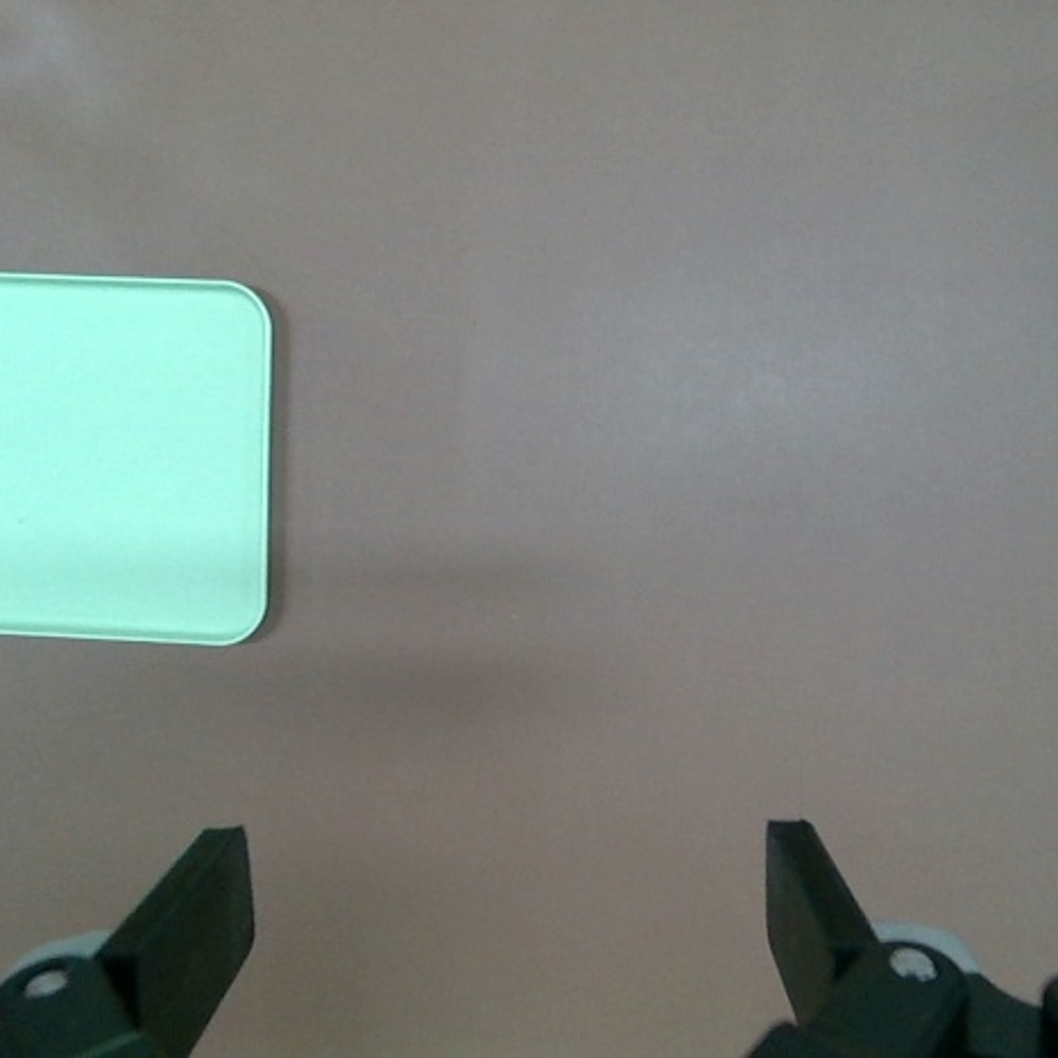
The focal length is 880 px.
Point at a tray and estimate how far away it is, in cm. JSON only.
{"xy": [55, 436], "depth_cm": 64.3}
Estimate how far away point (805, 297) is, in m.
0.62
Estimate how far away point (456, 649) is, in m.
0.65
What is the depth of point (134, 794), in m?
0.67
